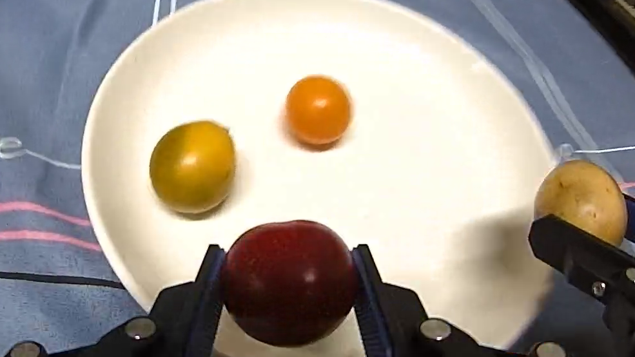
the white oval plate at (434, 173) range from camera = 21.6 cm.
grip width for the yellow-green fruit at (195, 158) = 3.6 cm.
Euclidean the yellow-green fruit at (195, 158)–the white oval plate at (434, 173) = 13.5 cm.
